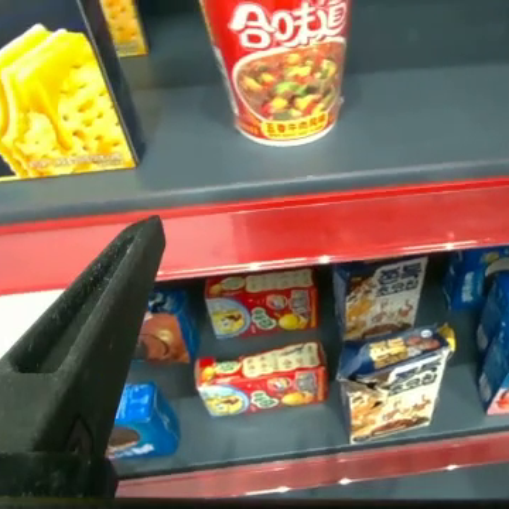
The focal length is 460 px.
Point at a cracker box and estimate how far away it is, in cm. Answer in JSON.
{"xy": [276, 379], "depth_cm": 54.1}
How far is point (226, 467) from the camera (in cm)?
54.4
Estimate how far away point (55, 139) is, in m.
0.254
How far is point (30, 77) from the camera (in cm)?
22.8
